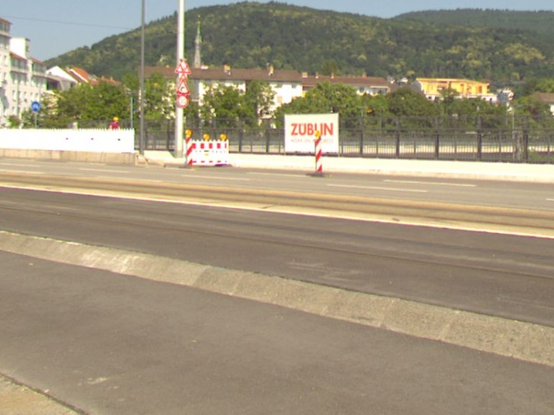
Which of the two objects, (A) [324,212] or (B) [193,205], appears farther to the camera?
(B) [193,205]

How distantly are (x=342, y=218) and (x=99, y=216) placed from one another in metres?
3.38

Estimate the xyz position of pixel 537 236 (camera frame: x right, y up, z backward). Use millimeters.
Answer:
(2940, -312, -8515)

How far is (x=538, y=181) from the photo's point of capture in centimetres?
2285

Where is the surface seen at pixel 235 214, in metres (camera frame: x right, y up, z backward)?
(-0.56, -0.08, -10.77)

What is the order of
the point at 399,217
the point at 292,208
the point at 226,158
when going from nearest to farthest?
the point at 399,217 → the point at 292,208 → the point at 226,158

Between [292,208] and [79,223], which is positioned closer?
[79,223]

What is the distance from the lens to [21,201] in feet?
44.2

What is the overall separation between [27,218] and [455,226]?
5.88 metres

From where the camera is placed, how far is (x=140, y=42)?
3749cm

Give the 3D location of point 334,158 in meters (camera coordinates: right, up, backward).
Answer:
(2.70, 2.22, -35.32)

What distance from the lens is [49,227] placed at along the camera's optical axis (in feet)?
31.5

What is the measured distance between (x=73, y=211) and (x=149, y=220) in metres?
1.95

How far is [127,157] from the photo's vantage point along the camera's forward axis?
32.0 m

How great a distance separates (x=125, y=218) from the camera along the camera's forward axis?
35.0 feet

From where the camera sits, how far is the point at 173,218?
10511 mm

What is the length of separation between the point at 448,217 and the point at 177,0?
27260 mm

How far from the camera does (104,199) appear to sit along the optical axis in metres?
13.1

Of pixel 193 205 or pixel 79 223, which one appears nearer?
pixel 79 223

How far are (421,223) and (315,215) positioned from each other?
1.59 m

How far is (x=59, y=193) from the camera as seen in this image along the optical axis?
48.5 ft

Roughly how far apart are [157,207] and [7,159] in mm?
29838

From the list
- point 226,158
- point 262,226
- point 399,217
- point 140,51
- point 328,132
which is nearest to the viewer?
point 262,226
